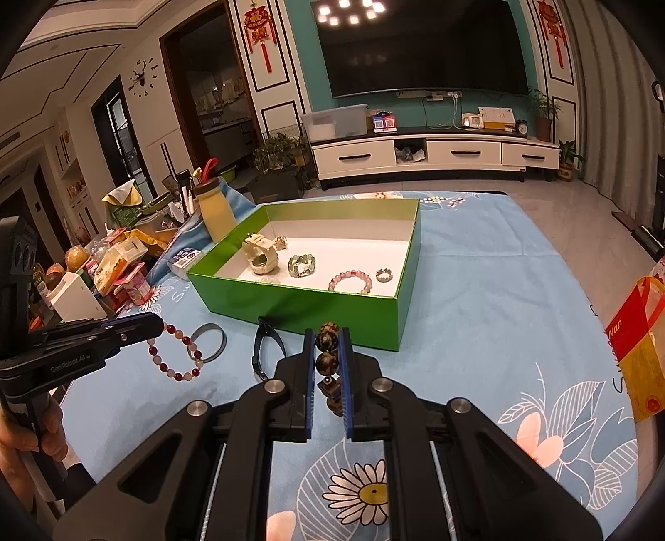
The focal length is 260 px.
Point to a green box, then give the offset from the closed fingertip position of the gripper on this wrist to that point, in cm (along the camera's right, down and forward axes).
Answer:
(300, 303), offset (-2.8, -0.5, 11.7)

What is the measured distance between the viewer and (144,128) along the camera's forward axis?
81.87 inches

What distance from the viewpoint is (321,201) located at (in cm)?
40.1

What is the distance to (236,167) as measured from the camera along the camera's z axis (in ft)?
10.821

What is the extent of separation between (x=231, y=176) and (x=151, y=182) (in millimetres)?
1110

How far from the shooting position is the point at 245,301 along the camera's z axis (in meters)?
0.287

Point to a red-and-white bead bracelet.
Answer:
(175,353)

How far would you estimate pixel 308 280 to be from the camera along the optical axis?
1.182ft

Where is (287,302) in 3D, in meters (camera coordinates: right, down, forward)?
(-0.041, 0.032, 0.253)

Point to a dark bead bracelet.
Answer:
[327,357]

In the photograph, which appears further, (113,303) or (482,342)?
(113,303)

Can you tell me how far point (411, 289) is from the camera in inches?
11.43

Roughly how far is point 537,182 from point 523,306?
2113 mm

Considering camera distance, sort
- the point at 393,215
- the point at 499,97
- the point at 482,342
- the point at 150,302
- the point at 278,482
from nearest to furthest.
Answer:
1. the point at 278,482
2. the point at 482,342
3. the point at 393,215
4. the point at 150,302
5. the point at 499,97

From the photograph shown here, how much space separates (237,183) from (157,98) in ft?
4.990

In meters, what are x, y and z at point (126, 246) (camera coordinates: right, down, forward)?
(-0.401, -0.048, 0.390)

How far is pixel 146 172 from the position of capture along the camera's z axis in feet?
8.072

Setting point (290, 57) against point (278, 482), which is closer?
point (278, 482)

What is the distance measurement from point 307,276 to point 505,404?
299mm

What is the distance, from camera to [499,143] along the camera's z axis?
140.8cm
